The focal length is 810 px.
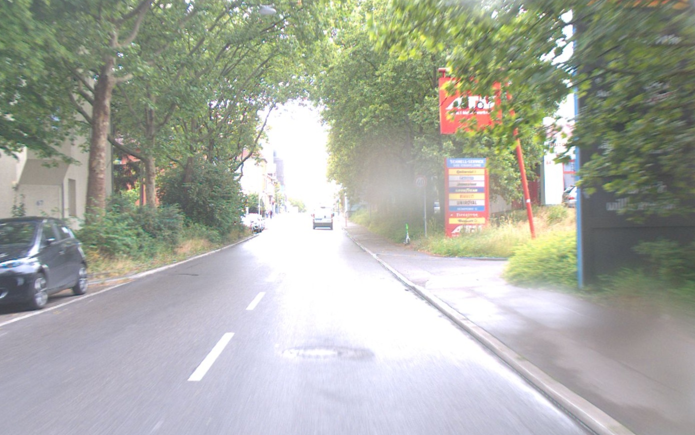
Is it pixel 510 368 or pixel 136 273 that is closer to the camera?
pixel 510 368

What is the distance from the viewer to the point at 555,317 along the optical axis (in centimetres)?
1145

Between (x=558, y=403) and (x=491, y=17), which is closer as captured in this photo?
(x=558, y=403)

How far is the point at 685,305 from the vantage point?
1061 cm

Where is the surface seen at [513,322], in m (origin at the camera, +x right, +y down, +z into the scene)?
(2.32, 1.39, 11.28)

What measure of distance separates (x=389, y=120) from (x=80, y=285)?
30065mm

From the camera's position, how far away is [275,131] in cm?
6272

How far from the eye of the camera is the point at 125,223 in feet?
74.4

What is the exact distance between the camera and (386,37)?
38.1 ft

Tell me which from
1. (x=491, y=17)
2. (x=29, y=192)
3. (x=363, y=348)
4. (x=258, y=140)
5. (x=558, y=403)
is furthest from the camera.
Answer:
(x=258, y=140)

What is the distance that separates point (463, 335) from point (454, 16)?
4.28 m

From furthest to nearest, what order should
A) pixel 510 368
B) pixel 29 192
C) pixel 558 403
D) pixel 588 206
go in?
pixel 29 192 > pixel 588 206 > pixel 510 368 > pixel 558 403

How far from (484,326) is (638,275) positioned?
4.36m

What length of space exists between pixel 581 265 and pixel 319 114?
45.1 m

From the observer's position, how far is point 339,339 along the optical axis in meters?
10.4

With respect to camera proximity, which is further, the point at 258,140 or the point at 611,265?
the point at 258,140

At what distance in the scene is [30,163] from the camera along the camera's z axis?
33595 mm

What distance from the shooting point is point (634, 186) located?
40.7 ft

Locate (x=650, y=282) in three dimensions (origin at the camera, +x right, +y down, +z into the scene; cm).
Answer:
(492, 99, 1313)

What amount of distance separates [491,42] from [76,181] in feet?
98.3

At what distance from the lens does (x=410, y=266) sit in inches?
989

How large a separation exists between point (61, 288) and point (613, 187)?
385 inches

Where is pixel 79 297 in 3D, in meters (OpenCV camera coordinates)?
(-5.24, 1.47, 15.74)
